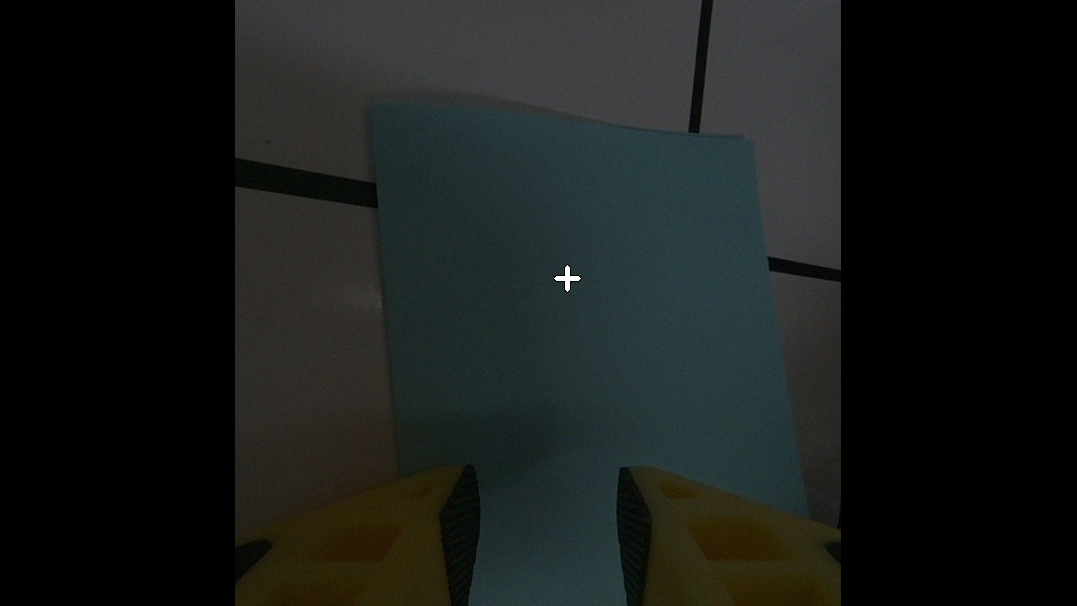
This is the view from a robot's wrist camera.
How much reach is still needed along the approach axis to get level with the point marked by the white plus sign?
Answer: 26 millimetres
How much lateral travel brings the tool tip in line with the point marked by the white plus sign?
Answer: Right by 4 millimetres
